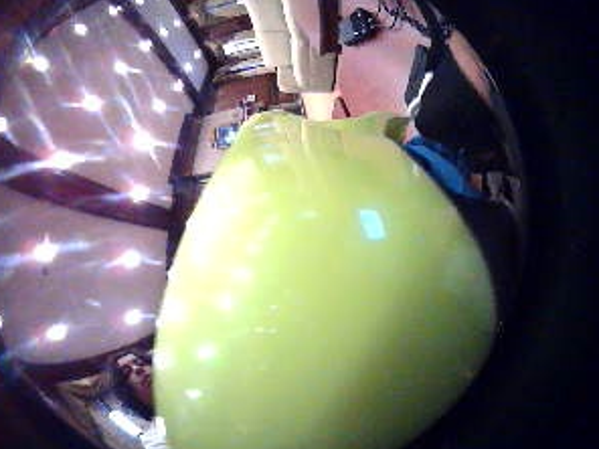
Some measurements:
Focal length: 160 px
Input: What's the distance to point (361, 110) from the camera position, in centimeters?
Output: About 39.6 cm.
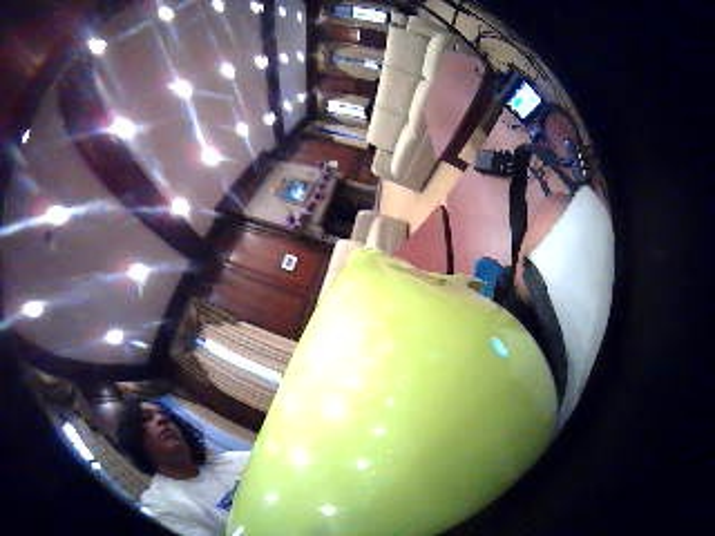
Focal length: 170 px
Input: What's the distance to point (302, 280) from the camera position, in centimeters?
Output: About 377.2 cm.
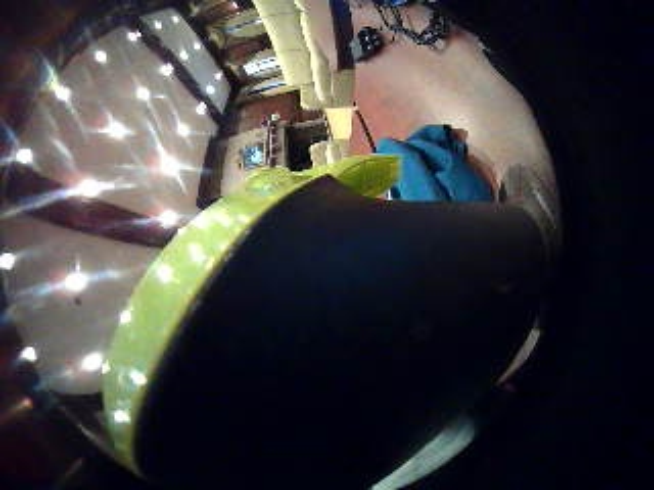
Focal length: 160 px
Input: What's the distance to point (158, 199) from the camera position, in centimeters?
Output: About 314.8 cm.
